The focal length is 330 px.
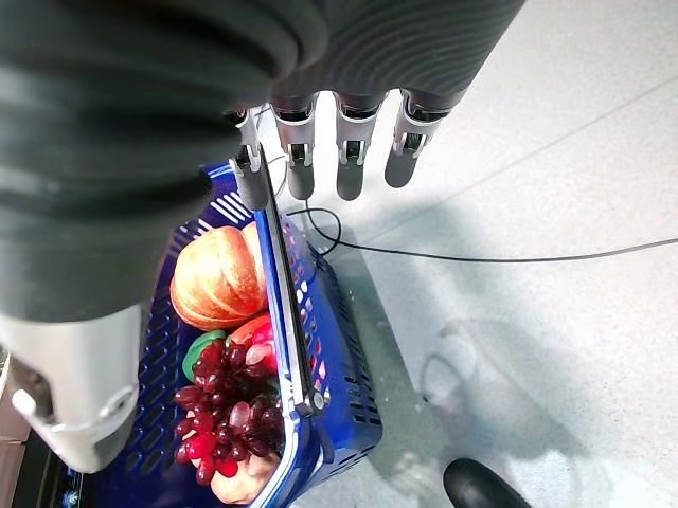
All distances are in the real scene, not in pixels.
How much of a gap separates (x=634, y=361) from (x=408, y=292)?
34.6cm

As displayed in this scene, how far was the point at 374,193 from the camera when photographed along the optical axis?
0.821 meters

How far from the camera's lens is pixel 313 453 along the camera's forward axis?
0.874ft

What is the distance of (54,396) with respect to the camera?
0.226 feet

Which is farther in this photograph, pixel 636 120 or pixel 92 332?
pixel 636 120

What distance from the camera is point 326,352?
414mm

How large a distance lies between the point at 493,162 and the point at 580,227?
8.44 inches

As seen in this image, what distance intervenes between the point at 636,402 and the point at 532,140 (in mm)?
503

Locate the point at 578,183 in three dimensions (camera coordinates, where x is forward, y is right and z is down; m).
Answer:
(0.617, 0.462, -0.156)

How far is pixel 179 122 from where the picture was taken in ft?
0.184

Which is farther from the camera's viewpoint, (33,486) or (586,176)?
(586,176)

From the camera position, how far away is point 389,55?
0.253 feet

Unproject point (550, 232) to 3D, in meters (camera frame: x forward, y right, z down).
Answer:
(0.603, 0.401, -0.066)

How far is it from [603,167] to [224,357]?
2.375 feet

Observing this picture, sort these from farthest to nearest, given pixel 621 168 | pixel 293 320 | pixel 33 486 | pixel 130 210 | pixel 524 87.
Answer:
pixel 524 87 > pixel 621 168 > pixel 33 486 > pixel 293 320 > pixel 130 210

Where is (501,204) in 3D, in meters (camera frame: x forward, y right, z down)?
(0.661, 0.345, -0.127)

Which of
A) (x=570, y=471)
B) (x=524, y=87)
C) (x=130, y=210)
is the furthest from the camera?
(x=524, y=87)

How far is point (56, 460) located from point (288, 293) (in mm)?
322

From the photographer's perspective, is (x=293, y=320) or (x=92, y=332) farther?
(x=293, y=320)

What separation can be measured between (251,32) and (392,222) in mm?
726

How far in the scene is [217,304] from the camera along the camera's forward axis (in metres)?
0.493

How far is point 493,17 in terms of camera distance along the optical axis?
7.1 cm

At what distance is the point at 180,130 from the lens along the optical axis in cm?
5.7
